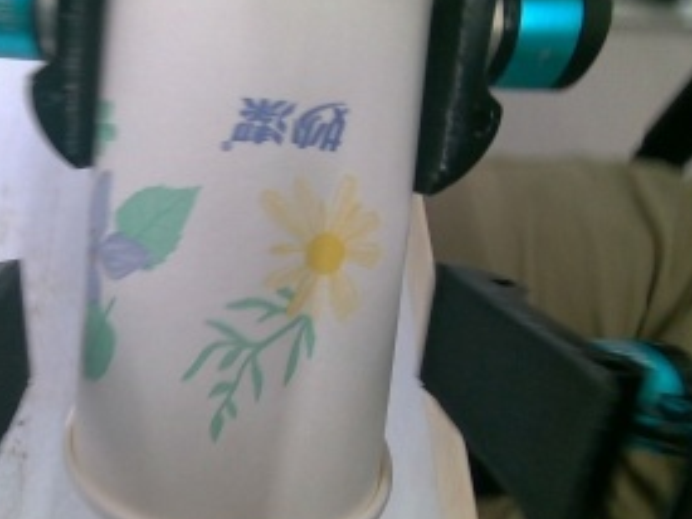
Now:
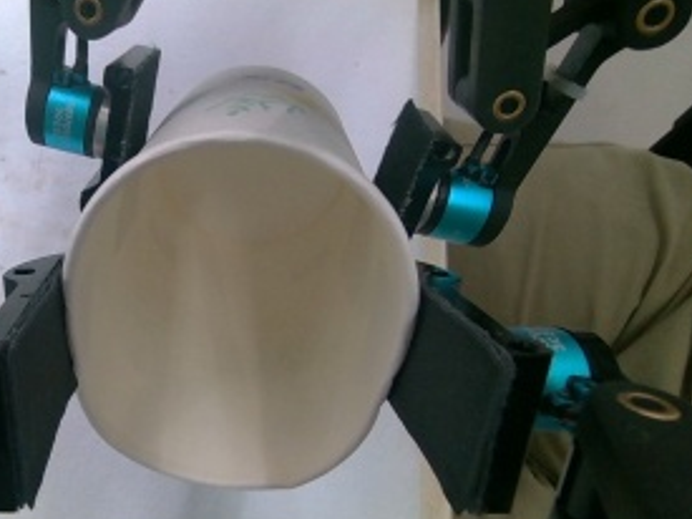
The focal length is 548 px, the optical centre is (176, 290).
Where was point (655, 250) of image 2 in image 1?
[652, 255]
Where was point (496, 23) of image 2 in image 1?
moved
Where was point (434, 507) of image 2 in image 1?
out of view
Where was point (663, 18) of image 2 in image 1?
moved
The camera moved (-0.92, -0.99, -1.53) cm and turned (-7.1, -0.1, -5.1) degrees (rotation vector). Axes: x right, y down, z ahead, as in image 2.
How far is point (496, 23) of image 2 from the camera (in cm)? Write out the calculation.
Same point in image 1: it moved, so can't triangulate
Estimated depth: about 9.0 cm
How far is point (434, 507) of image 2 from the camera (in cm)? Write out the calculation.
Same point in image 1: out of view, so can't triangulate
Estimated depth: about 19.7 cm
